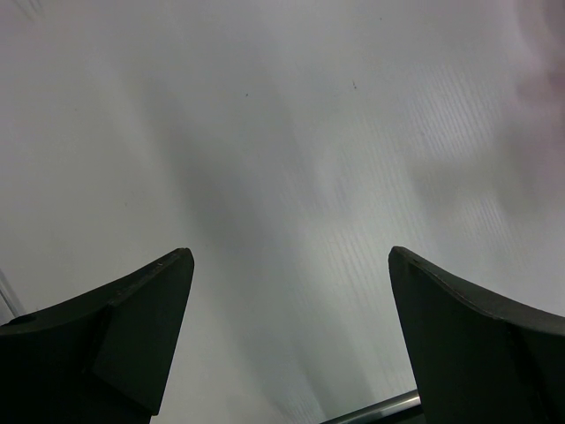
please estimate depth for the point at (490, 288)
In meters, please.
0.296 m

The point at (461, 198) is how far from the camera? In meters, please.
0.283 m

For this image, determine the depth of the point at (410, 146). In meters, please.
0.277 m

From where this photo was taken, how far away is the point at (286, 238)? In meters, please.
0.294 m

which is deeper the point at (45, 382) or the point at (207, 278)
the point at (207, 278)

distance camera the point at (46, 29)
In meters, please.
0.270 m

